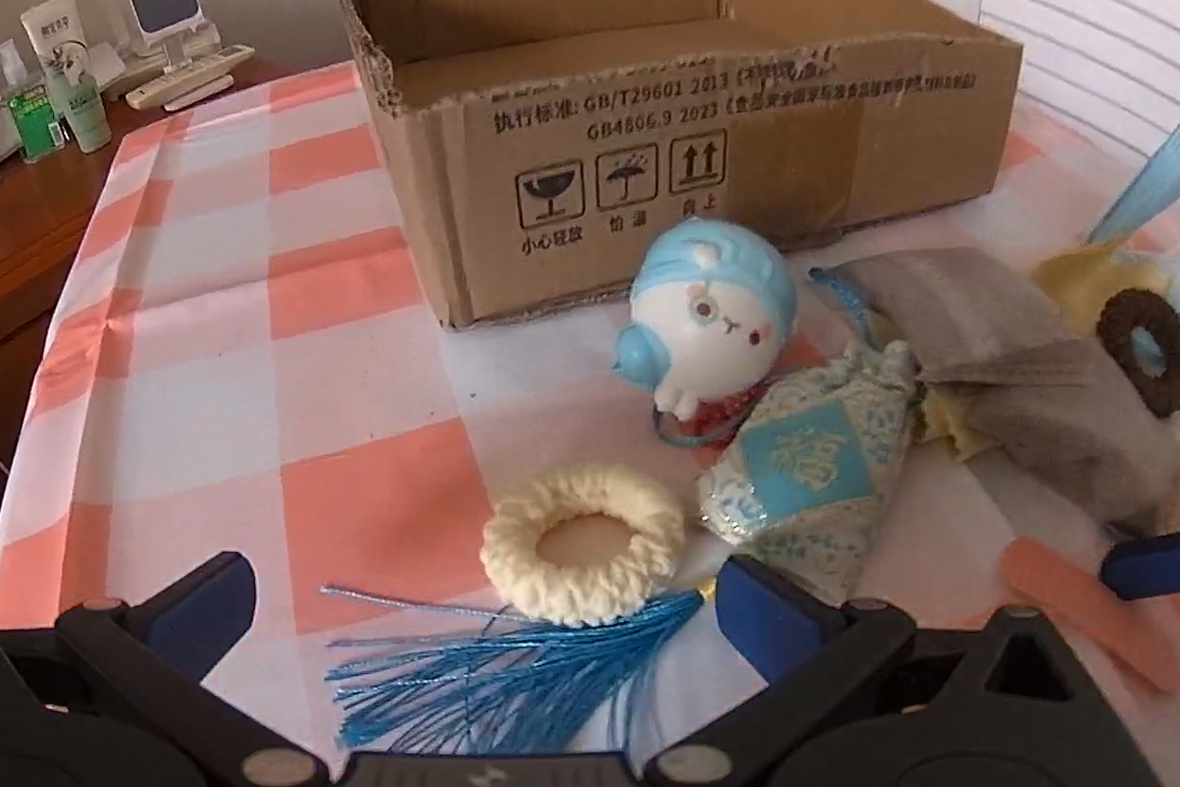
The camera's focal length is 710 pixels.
Give your best guess for how wide the cream scrunchie is. Measure in millimetres. Leave out the unit.
Answer: 46
Give me the range from the camera to the blue tassel at column 518, row 690. Measure in millimetres. Leave out the unit.
Answer: 143
Which is farther from the spot the photo was taken from, the cardboard box or the cream scrunchie?
Answer: cardboard box
